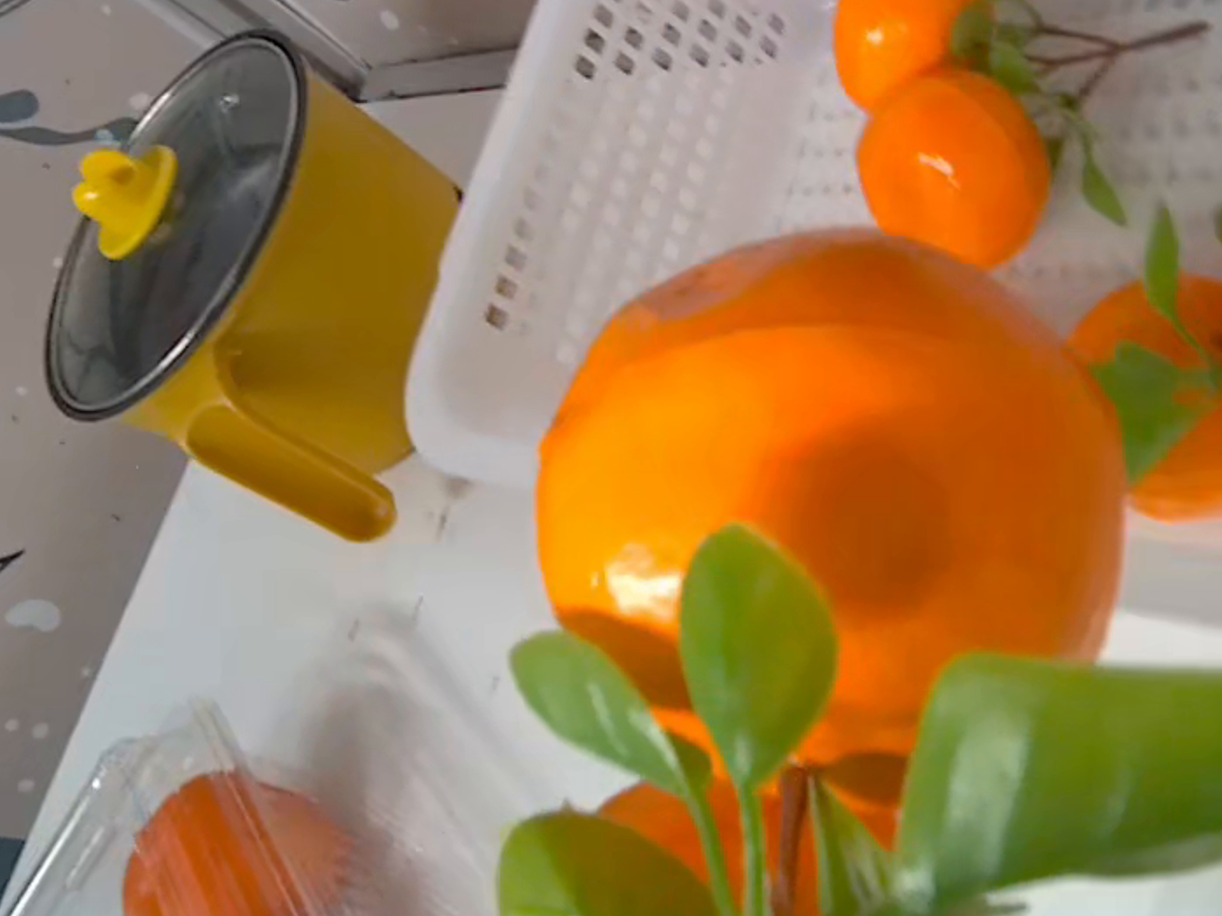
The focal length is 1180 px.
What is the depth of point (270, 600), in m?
0.569
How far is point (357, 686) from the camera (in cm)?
50.9
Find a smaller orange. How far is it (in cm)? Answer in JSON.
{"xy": [948, 138], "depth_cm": 35.7}
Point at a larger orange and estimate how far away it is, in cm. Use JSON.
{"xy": [833, 394], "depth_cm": 10.4}
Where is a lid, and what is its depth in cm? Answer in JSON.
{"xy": [133, 313], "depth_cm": 47.5}
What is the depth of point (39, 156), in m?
0.653
